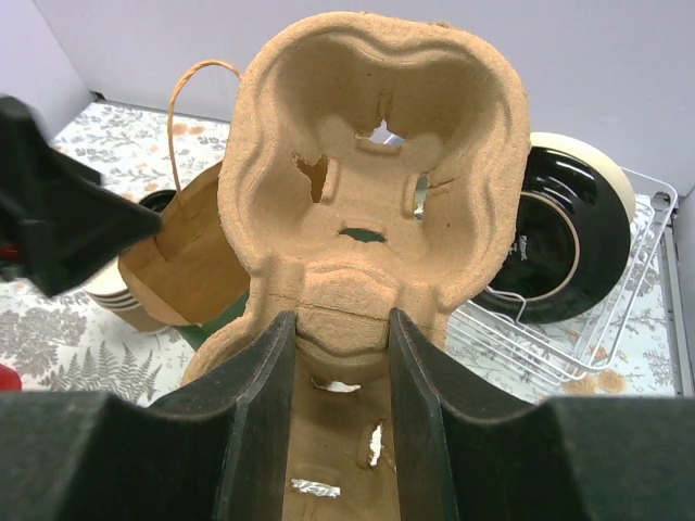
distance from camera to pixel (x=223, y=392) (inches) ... 3.1
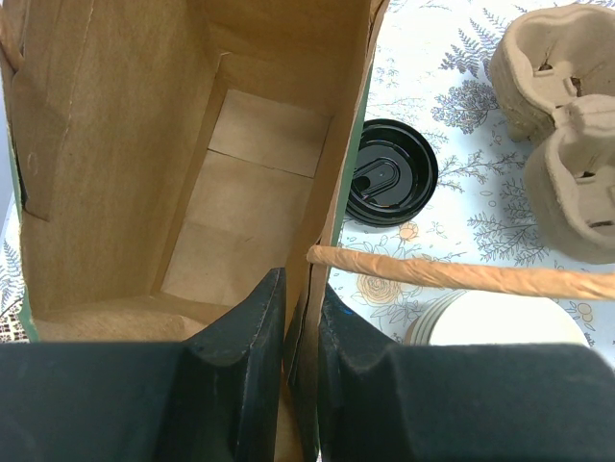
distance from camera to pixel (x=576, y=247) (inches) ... 10.8
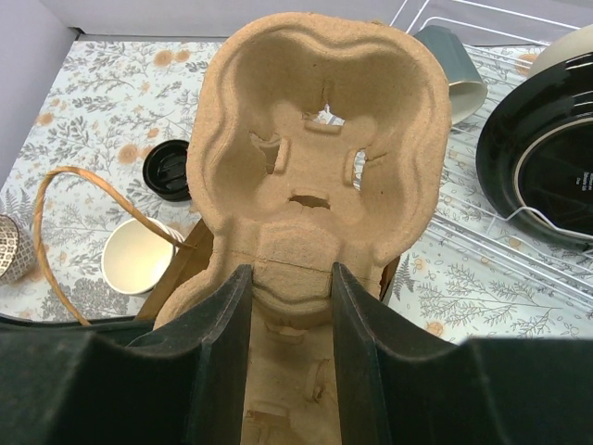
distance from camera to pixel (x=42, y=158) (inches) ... 26.2
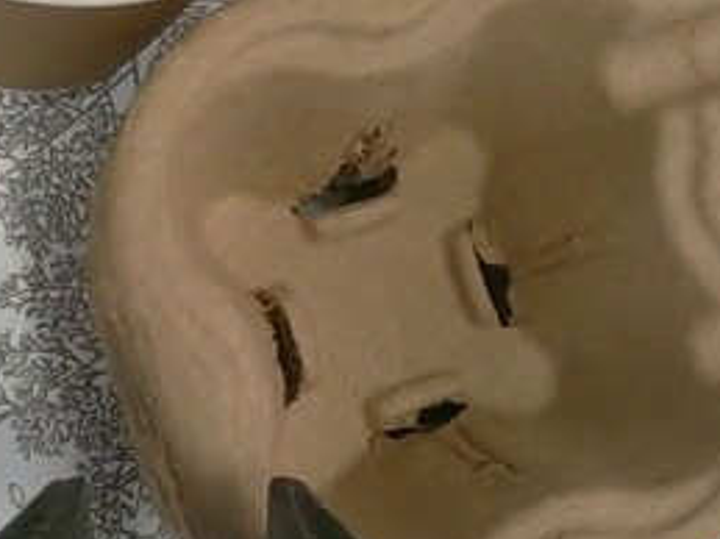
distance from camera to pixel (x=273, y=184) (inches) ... 7.4
